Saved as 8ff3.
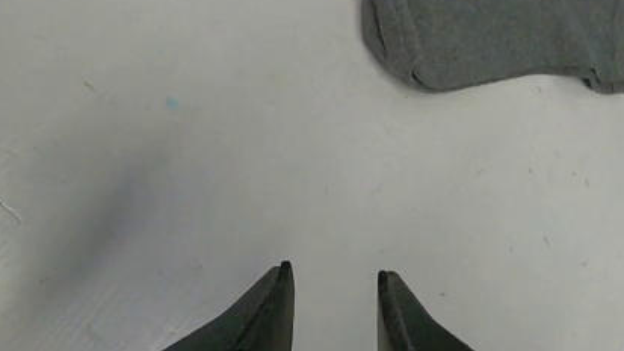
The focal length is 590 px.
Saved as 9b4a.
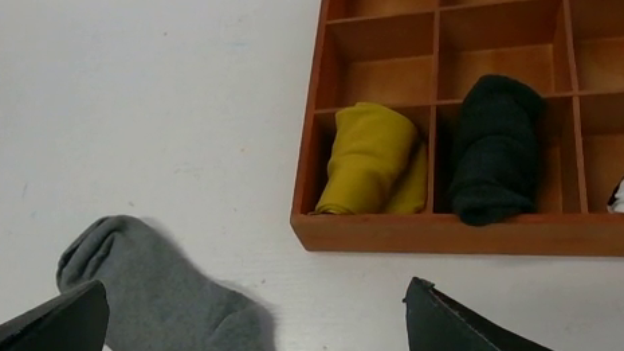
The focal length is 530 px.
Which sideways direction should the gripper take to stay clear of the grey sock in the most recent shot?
right
